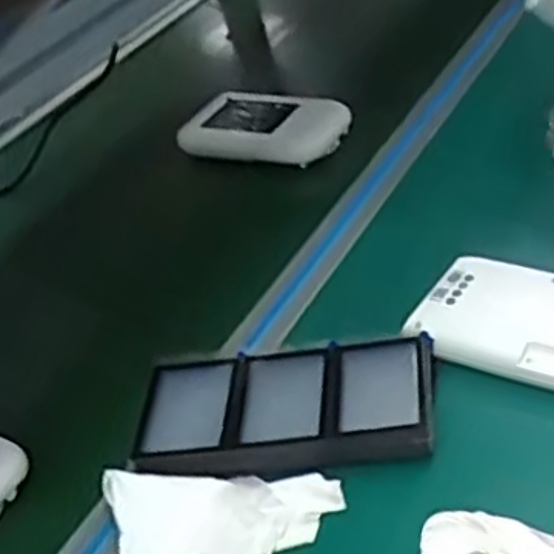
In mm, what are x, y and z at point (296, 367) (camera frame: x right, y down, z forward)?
(13, 60, 601)

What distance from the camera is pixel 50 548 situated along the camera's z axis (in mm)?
805

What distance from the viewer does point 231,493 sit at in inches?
21.59

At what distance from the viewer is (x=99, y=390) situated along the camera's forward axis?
84.3cm

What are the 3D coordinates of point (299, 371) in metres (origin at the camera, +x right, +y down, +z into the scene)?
(0.015, 0.063, 0.598)

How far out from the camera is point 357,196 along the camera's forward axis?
0.886 metres

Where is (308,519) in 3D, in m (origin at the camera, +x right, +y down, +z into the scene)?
(0.018, 0.141, 0.520)

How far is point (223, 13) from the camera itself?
1347mm

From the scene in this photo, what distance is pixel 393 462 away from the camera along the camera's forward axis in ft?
1.750

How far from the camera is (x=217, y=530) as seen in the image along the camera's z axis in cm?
52.6

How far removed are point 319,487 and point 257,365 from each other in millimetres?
108

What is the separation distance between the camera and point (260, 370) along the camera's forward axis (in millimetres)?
607

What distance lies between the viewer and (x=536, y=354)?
0.557m
